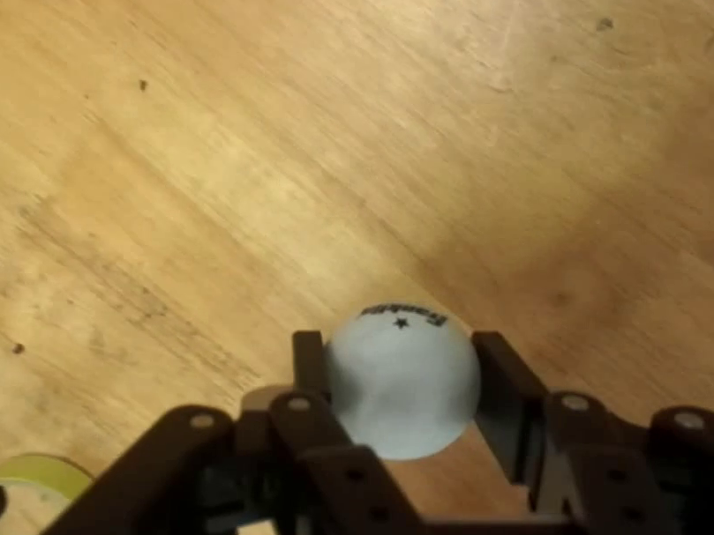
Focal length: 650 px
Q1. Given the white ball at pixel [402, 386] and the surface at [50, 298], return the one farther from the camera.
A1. surface at [50, 298]

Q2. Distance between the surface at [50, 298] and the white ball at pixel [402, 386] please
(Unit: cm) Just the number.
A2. 21.3

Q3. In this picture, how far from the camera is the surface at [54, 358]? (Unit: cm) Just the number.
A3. 30.1

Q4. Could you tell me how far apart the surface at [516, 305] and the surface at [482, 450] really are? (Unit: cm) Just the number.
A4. 6.5

